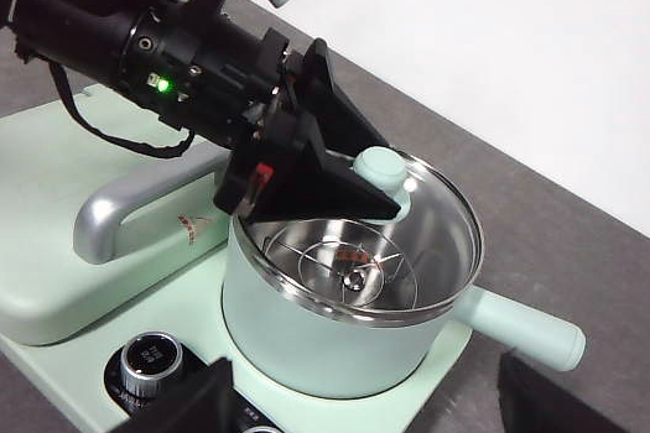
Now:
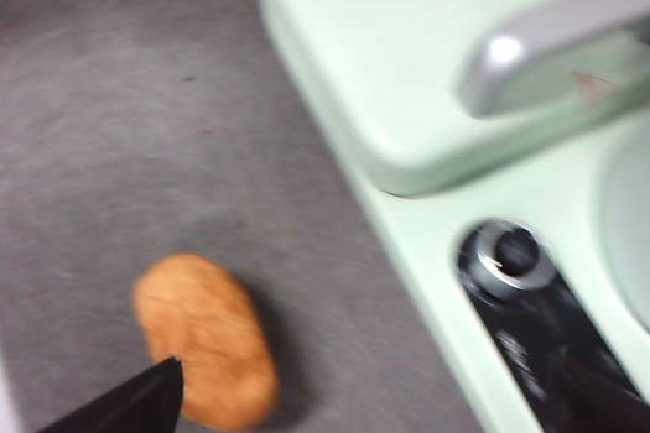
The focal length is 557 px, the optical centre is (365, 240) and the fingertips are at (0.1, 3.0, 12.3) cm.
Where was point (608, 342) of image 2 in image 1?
[247, 398]
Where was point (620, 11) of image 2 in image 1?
[185, 169]
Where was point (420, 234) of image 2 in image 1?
[69, 370]
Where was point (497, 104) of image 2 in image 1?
[112, 250]
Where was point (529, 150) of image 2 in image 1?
[163, 279]
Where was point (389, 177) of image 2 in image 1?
[29, 331]
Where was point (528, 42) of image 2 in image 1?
[115, 198]
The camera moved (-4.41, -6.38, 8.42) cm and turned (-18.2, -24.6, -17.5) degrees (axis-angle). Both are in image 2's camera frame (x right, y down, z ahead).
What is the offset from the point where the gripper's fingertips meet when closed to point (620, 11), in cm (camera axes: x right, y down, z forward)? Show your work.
In image 1: (185, 169)
Lens distortion: small
With the camera's turn undone = (185, 169) rotated by (18.2, 24.6, 17.5) degrees = (484, -38)
Shift in x = 484 - 620 = -136 px
Pixels from centre = 484 - 365 = 119 px
Depth = (focal length × move right - pixels from centre × move ahead) / shift = (557 × (-4.41) - 119 × 8.42) / (-136) = (-2456.37 - 1001.98) / (-136) = -3458.35 / (-136) = 25.4 cm
Right of the camera = (x - centre x) × depth / focal length = (620 - 365) × 25.4 / 557 = 11.6 cm
Down from the camera = (y - centre y) × depth / focal length = (11 - 240) × 25.4 / 557 = -10.4 cm
From the fingertips = (right, down, depth) - fingertips = (11.6, -10.4, 25.4) - (0.1, 3.0, 12.3) = (11.5, -13.4, 13.1) cm
Between the fingers? no
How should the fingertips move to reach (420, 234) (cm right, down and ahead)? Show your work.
In image 1: (69, 370)
Lens distortion: small
With the camera's turn undone = (69, 370) rotated by (18.2, 24.6, 17.5) degrees = (335, 137)
Shift in y = 137 - 234 = -97 px
Pixels from centre = 137 - 240 = -103 px
Depth = (focal length × move down - pixels from centre × move ahead) / shift = (557 × (-6.38) - (-103) × 8.42) / (-97) = (-3553.66 - (-867.26)) / (-97) = -2686.4 / (-97) = 27.7 cm
Right of the camera = (x - centre x) × depth / focal length = (420 - 365) × 27.7 / 557 = 2.7 cm
Down from the camera = (y - centre y) × depth / focal length = (234 - 240) × 27.7 / 557 = -0.3 cm
From the fingertips = (right, down, depth) - fingertips = (2.7, -0.3, 27.7) - (0.1, 3.0, 12.3) = (2.6, -3.3, 15.4) cm
Between the fingers? no
